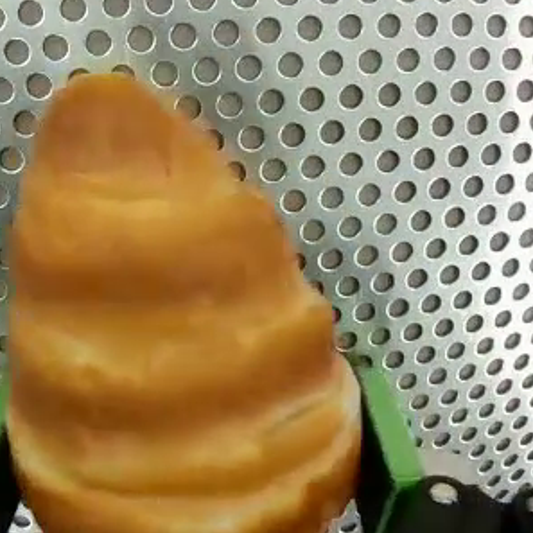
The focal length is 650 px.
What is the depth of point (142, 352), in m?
0.092
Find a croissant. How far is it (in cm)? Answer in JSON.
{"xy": [182, 419], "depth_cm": 9.2}
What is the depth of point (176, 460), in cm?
9.2
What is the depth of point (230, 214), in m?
0.096
